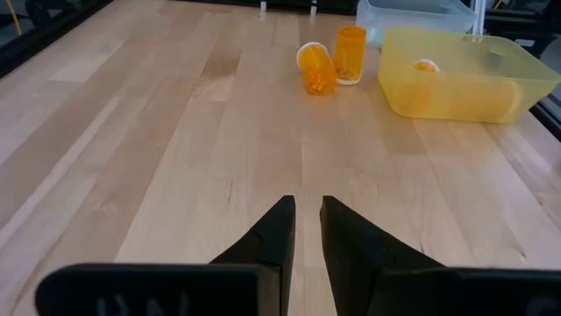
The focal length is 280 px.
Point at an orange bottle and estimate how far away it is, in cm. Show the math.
Location: (351, 34)
Opposite edges: (344, 84), (353, 25)
Size in pixels = √((353 − 344)² + (84 − 25)²) = 60 px
Actual size ≈ 7.9 cm
Depth = focal length × actual size / size in pixels = 280 × 7.9 / 60 = 36.9 cm
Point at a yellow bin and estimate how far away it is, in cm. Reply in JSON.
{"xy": [489, 82], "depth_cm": 32.1}
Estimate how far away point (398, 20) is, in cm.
48.9
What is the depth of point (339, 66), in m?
0.398
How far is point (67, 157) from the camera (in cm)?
27.4
